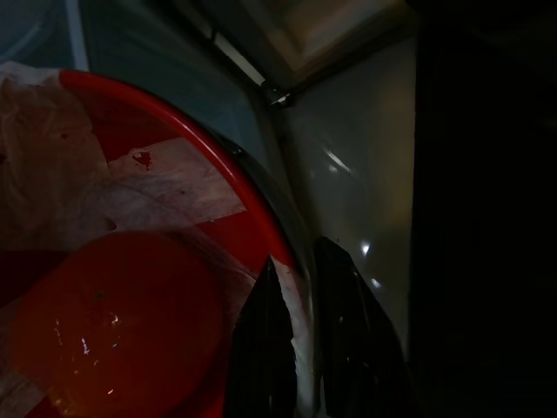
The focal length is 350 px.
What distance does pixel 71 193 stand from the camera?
126 millimetres

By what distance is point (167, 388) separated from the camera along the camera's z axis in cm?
10.5

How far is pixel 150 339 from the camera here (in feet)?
0.330

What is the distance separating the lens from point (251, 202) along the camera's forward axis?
0.240 ft

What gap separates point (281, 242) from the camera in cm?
7.5

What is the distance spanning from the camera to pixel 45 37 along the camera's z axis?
0.946 ft

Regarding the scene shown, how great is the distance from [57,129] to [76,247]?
2.07 inches

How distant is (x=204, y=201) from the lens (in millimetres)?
119

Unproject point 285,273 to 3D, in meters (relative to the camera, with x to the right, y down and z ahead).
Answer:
(0.002, 0.014, 0.074)

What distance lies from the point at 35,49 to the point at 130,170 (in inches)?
10.43

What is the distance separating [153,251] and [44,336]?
1.53 inches

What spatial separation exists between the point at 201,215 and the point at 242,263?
2.3cm

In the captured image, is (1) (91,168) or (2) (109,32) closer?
(1) (91,168)

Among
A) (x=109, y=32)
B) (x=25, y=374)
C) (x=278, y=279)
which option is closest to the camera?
(x=278, y=279)

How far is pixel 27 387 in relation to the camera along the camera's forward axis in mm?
124

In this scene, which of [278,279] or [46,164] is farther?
[46,164]

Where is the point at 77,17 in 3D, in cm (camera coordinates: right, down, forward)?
(-16.7, -16.1, 28.4)

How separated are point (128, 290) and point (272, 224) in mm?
56

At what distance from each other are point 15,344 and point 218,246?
0.229 feet

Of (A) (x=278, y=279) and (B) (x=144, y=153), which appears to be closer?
(A) (x=278, y=279)

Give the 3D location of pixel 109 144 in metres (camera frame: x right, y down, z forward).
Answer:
(-0.054, -0.021, 0.110)

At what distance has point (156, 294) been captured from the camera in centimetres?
10.5

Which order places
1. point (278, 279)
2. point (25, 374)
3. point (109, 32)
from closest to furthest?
point (278, 279)
point (25, 374)
point (109, 32)
